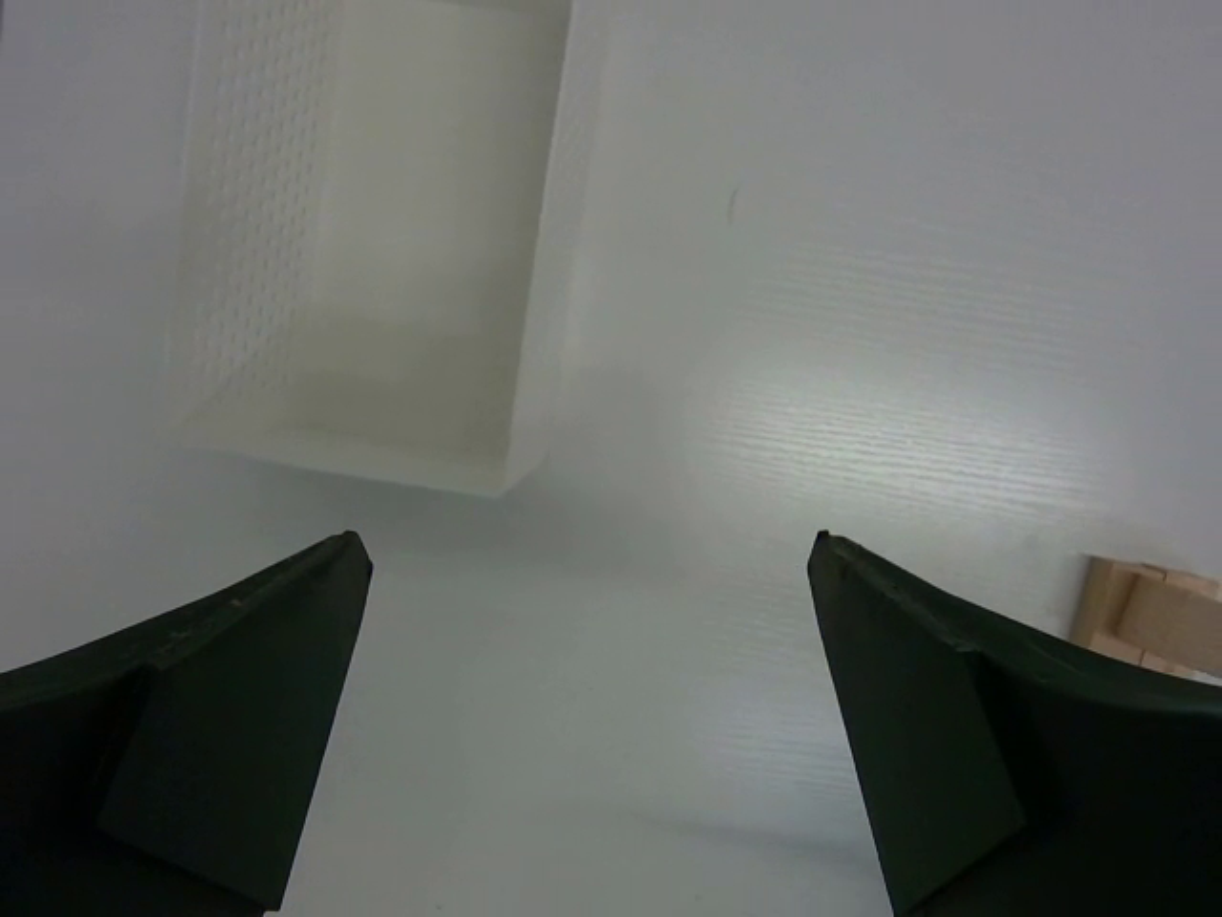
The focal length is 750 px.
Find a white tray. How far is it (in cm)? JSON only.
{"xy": [375, 277], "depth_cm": 33.8}
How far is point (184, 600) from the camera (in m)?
0.355
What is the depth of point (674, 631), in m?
0.351
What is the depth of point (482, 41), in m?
0.328
